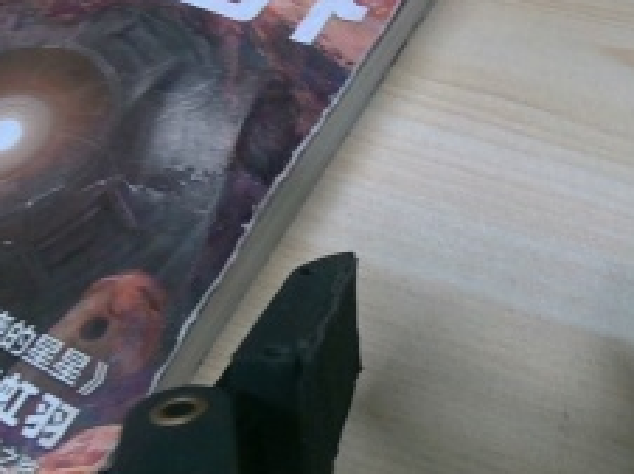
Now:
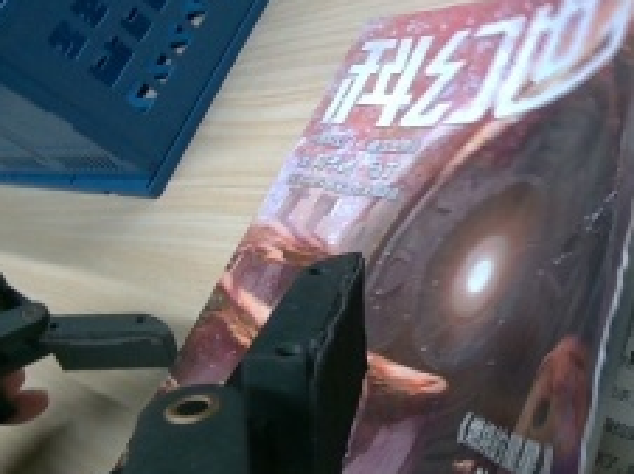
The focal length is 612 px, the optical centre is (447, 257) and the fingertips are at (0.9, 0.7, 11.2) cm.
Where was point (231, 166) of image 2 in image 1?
out of view
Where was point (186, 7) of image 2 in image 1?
out of view
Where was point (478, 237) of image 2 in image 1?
[8, 88]
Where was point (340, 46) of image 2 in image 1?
out of view
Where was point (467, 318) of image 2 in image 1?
out of view
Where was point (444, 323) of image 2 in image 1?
out of view
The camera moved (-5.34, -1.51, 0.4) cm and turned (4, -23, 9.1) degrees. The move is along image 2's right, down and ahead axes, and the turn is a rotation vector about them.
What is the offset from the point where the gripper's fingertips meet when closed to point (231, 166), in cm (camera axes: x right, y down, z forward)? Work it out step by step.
Match in image 1: out of view, so can't triangulate
Depth by eye ≈ 26.9 cm
Right of the camera = (x - centre x) * depth / focal length = (231 - 447) * 26.9 / 612 = -9.5 cm
Down from the camera = (y - centre y) * depth / focal length = (166 - 257) * 26.9 / 612 = -4.0 cm
From the fingertips = (right, down, depth) - fingertips = (-9.5, -4.0, 26.9) - (0.9, 0.7, 11.2) = (-10.4, -4.7, 15.7) cm
Between the fingers? no
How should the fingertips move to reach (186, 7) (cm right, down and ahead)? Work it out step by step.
Match in image 1: out of view, so can't triangulate
Depth by eye ≈ 29.8 cm
Right of the camera ≈ -12.8 cm
Down from the camera ≈ -12.3 cm
From the fingertips = (right, down, depth) - fingertips = (-12.8, -12.3, 29.8) - (0.9, 0.7, 11.2) = (-13.7, -13.0, 18.6) cm
Between the fingers? no
